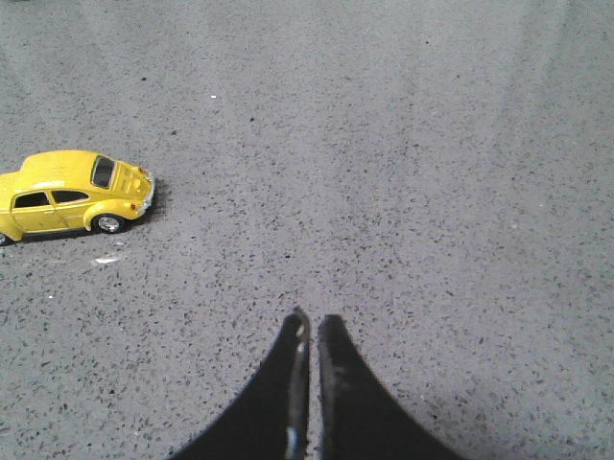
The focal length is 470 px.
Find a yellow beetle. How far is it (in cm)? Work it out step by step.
Pixel: (62, 191)
Edge pixels: (70, 151), (79, 227)
Span in the image = √((79 − 70)² + (227 − 151)²) = 77 px
Actual span ≈ 4.6 cm
Depth = focal length × actual span / span in the image = 470 × 4.6 / 77 = 28.1 cm
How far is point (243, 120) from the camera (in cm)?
36.5
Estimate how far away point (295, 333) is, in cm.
10.0
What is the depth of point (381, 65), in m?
0.405
